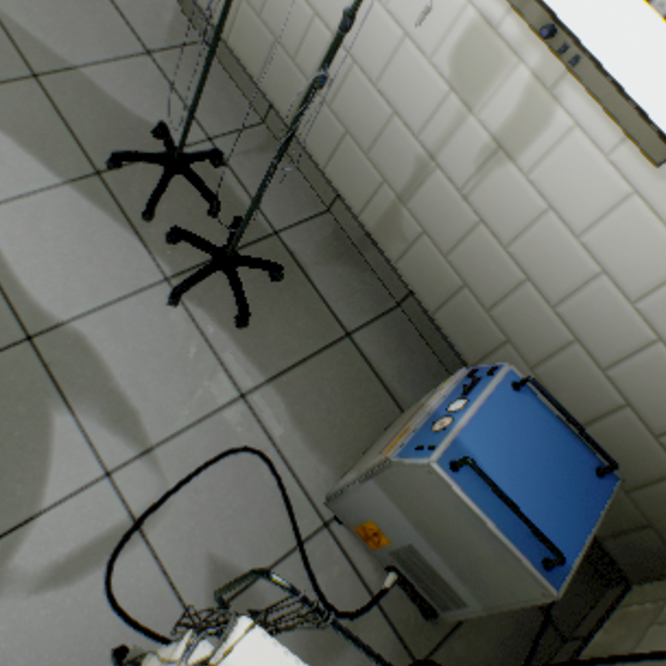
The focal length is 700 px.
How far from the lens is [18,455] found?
2.07 meters

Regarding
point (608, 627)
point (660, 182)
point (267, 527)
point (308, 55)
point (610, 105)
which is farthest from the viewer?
point (308, 55)

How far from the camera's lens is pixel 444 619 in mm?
2183

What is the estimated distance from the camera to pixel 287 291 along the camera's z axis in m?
2.67

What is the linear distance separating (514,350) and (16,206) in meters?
1.81

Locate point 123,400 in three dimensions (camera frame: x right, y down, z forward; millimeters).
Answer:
(-664, 201, 2257)

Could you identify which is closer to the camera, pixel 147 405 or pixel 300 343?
pixel 147 405

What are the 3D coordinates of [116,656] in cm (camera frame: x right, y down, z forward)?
(-55, 82, 190)

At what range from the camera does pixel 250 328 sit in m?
2.54

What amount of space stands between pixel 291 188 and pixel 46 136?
97 centimetres

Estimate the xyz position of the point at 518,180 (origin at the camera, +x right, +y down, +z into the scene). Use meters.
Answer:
(0.59, -0.49, 2.17)

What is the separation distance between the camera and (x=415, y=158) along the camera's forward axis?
245 cm

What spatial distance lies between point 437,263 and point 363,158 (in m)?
0.50

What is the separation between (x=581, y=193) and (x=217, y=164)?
143 cm

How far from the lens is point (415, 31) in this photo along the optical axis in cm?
220

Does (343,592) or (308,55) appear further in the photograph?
(308,55)

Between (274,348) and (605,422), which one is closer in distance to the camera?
(605,422)

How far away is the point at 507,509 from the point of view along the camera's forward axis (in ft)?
5.90

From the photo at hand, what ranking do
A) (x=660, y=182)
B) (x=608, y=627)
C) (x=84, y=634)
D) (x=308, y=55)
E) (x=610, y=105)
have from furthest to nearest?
(x=308, y=55), (x=608, y=627), (x=84, y=634), (x=660, y=182), (x=610, y=105)

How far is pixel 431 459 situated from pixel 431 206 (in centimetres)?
106

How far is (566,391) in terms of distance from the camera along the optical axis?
2.41 meters

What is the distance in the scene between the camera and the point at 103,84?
108 inches

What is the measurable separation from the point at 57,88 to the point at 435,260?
1618 millimetres
